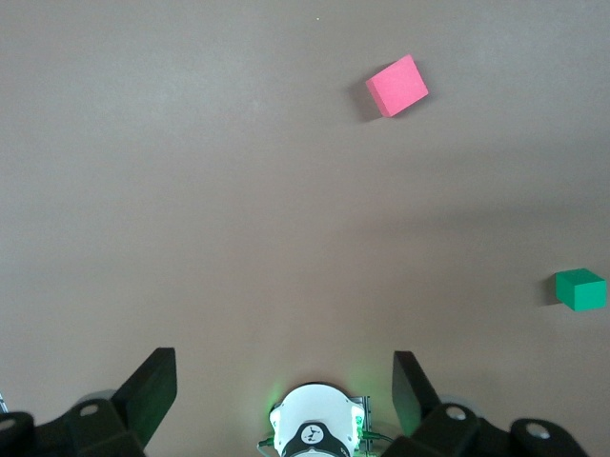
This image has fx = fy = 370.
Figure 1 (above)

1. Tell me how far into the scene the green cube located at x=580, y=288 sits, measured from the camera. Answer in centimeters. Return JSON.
{"result_cm": 59.7}
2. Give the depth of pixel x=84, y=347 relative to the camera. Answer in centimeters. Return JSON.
{"result_cm": 72.0}
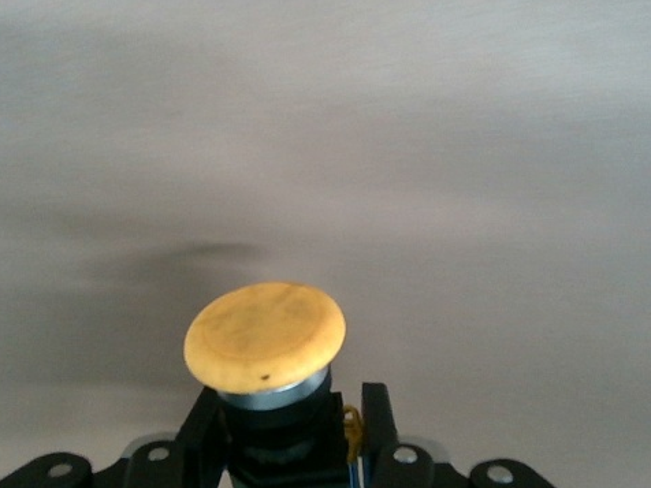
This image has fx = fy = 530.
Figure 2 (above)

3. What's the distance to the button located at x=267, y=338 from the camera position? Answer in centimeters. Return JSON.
{"result_cm": 12.3}
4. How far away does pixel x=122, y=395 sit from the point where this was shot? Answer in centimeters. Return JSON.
{"result_cm": 19.3}
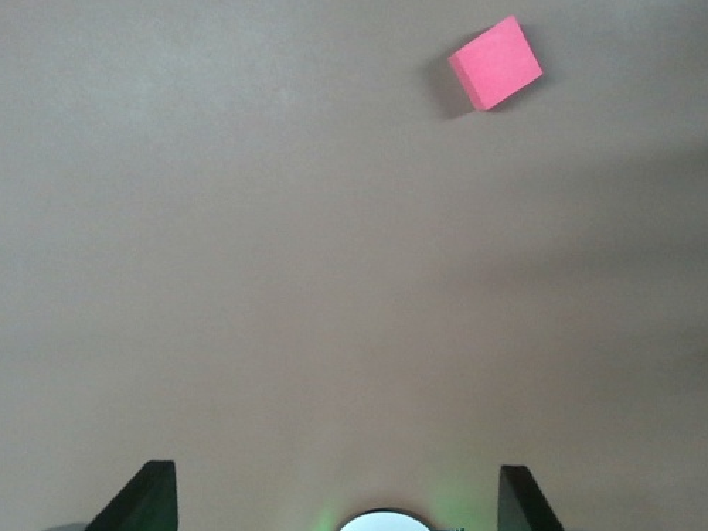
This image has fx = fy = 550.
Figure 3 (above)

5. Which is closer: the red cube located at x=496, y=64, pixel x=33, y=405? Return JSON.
{"result": "red cube located at x=496, y=64"}
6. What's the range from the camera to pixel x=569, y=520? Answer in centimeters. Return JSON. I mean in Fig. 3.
{"result_cm": 69.9}
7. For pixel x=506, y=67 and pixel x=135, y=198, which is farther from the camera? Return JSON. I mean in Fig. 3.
{"result": "pixel x=135, y=198"}
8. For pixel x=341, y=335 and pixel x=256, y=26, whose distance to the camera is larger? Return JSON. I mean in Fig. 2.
{"result": "pixel x=256, y=26"}
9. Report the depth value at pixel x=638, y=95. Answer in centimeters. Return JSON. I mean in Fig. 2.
{"result_cm": 17.2}
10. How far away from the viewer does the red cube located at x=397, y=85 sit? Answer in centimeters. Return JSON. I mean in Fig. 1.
{"result_cm": 50.2}
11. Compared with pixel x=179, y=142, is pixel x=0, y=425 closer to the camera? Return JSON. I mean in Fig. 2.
{"result": false}
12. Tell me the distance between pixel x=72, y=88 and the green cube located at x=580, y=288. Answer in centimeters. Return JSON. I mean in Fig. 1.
{"result_cm": 87.4}
